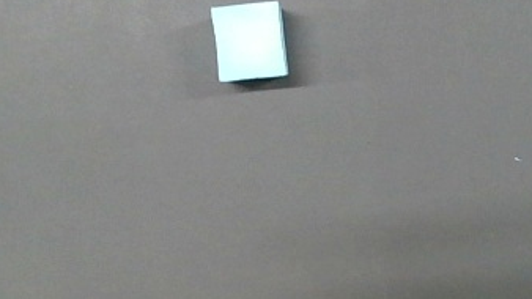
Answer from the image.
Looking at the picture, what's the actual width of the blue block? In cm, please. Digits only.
5.8

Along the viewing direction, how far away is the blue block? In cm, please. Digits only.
51.5

